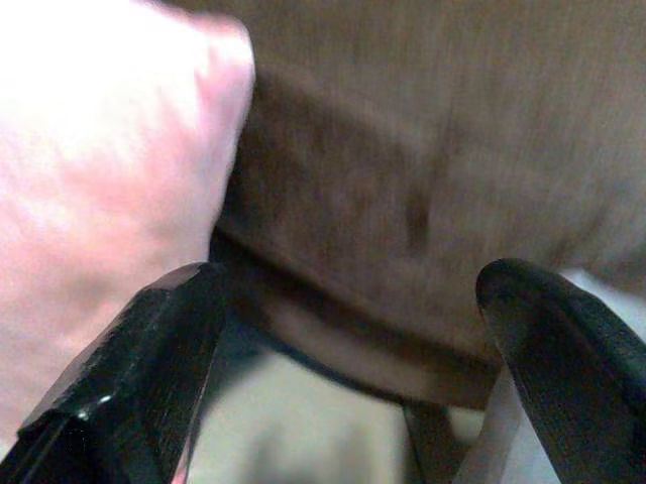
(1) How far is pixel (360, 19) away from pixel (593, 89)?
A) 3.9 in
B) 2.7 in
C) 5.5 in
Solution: A
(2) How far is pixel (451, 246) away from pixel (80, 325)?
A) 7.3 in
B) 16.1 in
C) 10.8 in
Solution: A
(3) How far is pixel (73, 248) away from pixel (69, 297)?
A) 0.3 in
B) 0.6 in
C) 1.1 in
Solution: C
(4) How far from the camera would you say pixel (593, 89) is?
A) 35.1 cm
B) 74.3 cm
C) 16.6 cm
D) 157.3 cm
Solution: C
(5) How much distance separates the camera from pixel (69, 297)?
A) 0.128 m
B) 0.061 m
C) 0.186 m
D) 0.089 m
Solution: C
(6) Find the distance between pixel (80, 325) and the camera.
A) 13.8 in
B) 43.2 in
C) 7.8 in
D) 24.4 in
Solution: C
